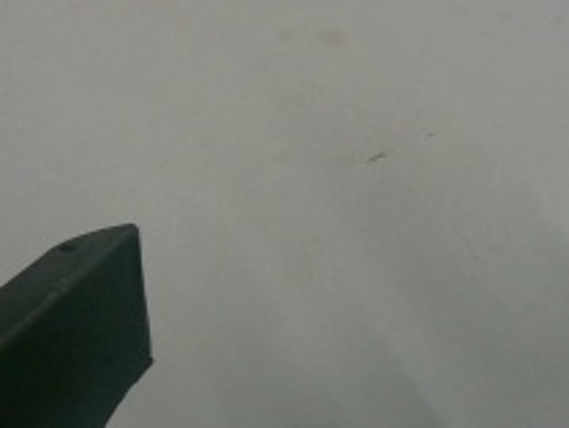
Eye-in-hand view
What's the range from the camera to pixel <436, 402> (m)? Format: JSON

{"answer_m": 0.150}

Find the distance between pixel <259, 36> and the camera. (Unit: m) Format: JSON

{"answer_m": 0.210}

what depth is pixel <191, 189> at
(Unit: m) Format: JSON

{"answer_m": 0.182}

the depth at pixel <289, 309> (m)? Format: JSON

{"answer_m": 0.164}

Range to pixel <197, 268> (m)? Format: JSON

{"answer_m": 0.170}

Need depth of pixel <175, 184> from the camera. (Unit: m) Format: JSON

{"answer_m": 0.183}

